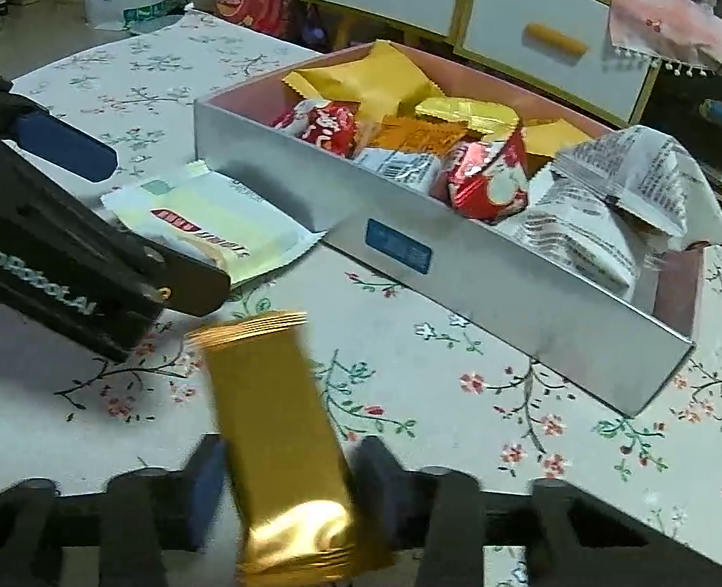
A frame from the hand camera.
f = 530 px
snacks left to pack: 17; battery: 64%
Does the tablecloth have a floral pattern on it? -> Yes, it does.
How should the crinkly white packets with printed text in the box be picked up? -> Gently, without crushing them.
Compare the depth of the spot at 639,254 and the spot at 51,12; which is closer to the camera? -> The spot at 639,254
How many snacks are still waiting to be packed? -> 17 snacks
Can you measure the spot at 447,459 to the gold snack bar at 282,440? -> 7.5 cm
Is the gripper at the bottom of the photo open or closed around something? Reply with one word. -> Closed
